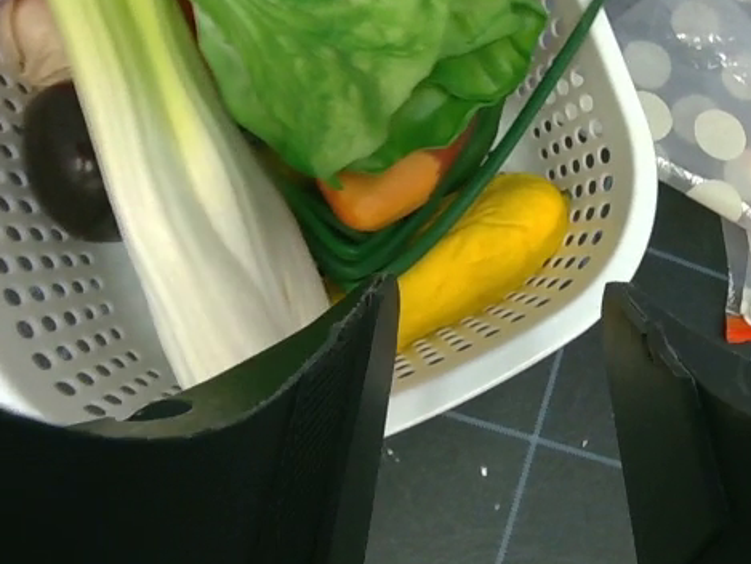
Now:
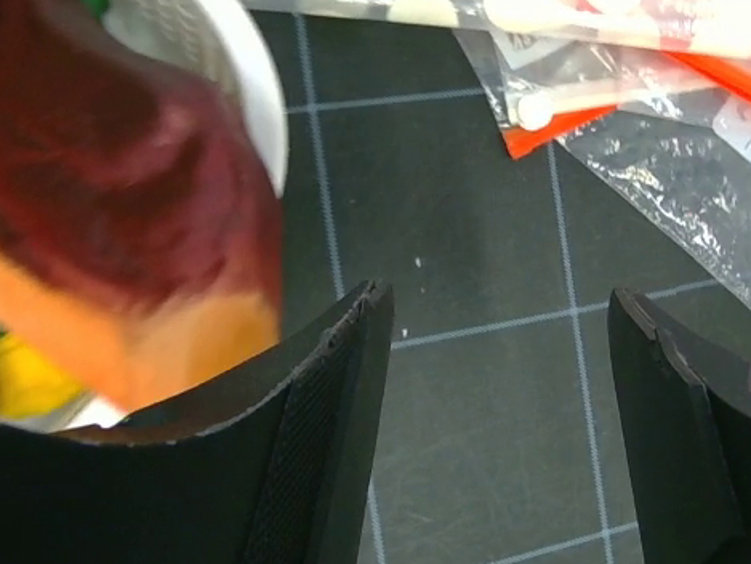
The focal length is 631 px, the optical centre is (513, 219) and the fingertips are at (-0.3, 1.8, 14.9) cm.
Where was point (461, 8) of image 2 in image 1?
[747, 210]
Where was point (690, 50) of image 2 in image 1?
out of view
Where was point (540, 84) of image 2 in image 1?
out of view
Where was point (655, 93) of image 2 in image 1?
out of view
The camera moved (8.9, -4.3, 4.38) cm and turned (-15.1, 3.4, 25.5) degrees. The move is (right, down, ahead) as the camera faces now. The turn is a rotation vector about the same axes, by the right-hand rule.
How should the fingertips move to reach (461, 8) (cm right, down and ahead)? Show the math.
In image 1: (747, 210)
Lens distortion: small
Corrected for the turn = (747, 210) rotated by (15.1, -3.4, -25.5) degrees = (654, -52)
Shift in x = 654 - 461 = 193 px
Pixels from centre = 654 - 513 = 141 px
Depth = (focal length · move right - pixels from centre · move ahead) / shift = (631 · 8.9 - 141 · 4.38) / 193 = (5615.9 - 617.58) / 193 = 4998.32 / 193 = 25.9 cm
Right of the camera = (x - centre x) · depth / focal length = (461 - 513) · 25.9 / 631 = -2.1 cm
Down from the camera = (y - centre y) · depth / focal length = (8 - 219) · 25.9 / 631 = -8.7 cm
From the fingertips = (right, down, depth) - fingertips = (-2.1, -8.7, 25.9) - (-0.3, 1.8, 14.9) = (-1.8, -10.5, 11.0) cm
Between the fingers? no
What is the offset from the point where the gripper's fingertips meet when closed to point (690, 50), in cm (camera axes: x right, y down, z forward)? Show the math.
In image 1: out of view, so can't triangulate
Depth by eye ≈ 27.9 cm
Right of the camera = (x - centre x) · depth / focal length = (690 - 513) · 27.9 / 631 = 7.8 cm
Down from the camera = (y - centre y) · depth / focal length = (50 - 219) · 27.9 / 631 = -7.5 cm
From the fingertips = (right, down, depth) - fingertips = (7.8, -7.5, 27.9) - (-0.3, 1.8, 14.9) = (8.1, -9.3, 13.0) cm
Between the fingers? no
